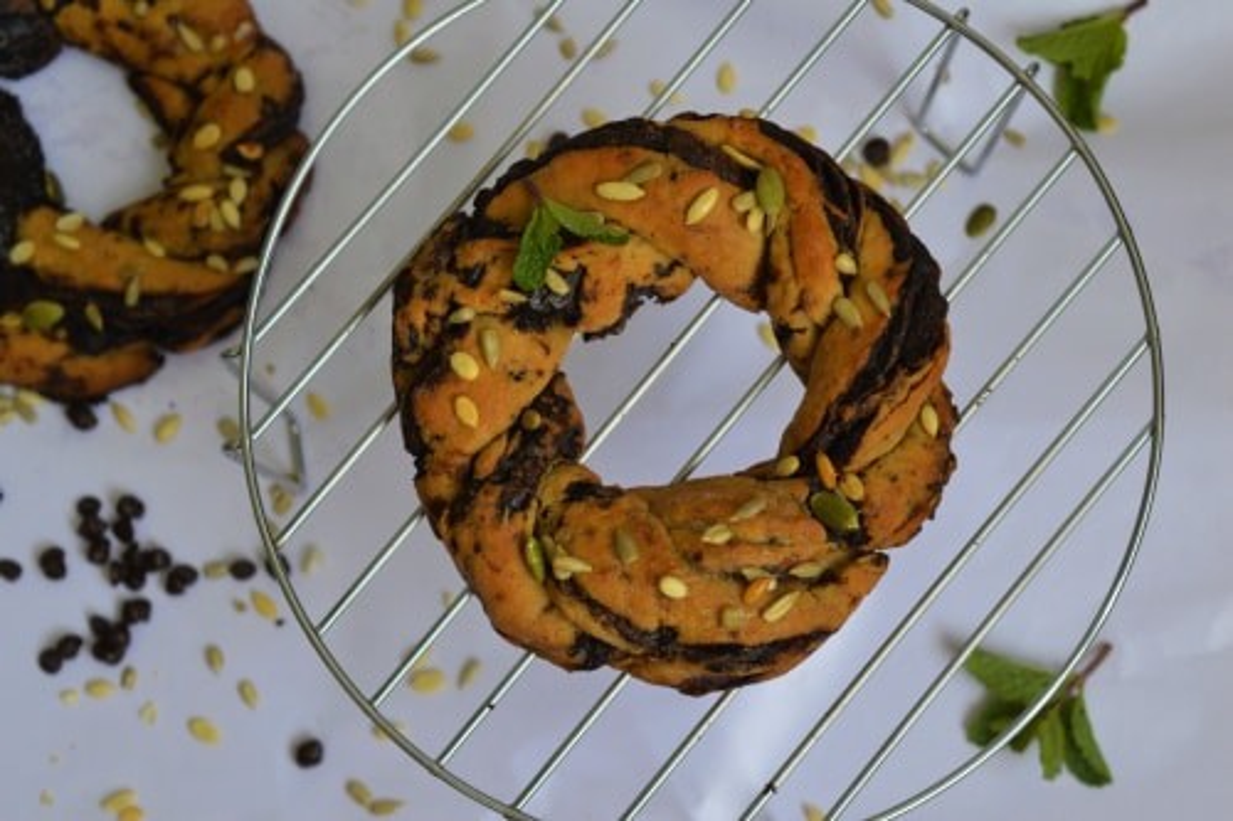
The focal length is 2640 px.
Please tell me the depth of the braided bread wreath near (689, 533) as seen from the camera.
60.5 cm
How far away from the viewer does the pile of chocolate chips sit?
71.0 cm
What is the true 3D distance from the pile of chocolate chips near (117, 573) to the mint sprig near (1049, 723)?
25.3 cm
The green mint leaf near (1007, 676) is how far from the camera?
70.3 cm
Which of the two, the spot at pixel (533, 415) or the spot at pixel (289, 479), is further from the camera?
the spot at pixel (289, 479)
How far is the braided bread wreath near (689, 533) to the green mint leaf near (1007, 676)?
13.8 cm
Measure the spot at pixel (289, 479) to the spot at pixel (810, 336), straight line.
16.9 cm
